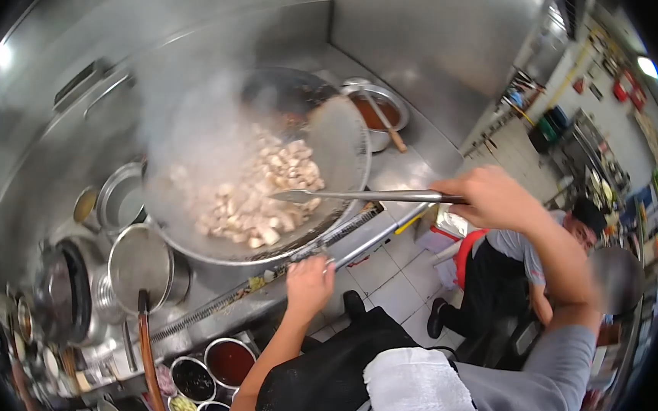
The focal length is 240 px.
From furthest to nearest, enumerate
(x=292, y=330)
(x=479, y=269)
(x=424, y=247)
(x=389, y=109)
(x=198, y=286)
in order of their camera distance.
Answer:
(x=424, y=247) → (x=479, y=269) → (x=389, y=109) → (x=198, y=286) → (x=292, y=330)

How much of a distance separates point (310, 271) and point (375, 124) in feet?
2.594

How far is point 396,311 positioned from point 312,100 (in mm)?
1405

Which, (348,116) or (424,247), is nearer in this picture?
(348,116)

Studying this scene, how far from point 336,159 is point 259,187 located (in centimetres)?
25.5

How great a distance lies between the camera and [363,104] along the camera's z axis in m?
1.052

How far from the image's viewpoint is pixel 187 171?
630mm

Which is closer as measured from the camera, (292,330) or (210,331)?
(292,330)

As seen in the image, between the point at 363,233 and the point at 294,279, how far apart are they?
400mm

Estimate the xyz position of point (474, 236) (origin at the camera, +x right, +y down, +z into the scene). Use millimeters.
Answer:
(869, 188, 1204)

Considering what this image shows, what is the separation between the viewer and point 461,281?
1.202 m

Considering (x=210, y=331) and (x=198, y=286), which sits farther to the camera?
(x=198, y=286)

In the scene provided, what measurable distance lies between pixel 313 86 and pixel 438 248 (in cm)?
142.0

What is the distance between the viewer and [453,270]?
1360 mm

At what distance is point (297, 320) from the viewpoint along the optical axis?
0.443 meters

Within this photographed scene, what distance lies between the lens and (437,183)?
12.88 inches

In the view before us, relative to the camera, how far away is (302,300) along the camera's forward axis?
450 millimetres

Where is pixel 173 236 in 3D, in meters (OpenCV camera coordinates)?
(-0.383, 0.078, 0.489)

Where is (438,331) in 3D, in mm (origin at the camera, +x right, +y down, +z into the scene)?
(787, 900, 1381)

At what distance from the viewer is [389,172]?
0.974 metres

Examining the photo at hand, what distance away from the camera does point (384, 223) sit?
0.843 meters

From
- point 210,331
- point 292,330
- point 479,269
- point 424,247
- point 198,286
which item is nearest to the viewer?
point 292,330

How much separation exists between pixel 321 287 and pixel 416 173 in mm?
700
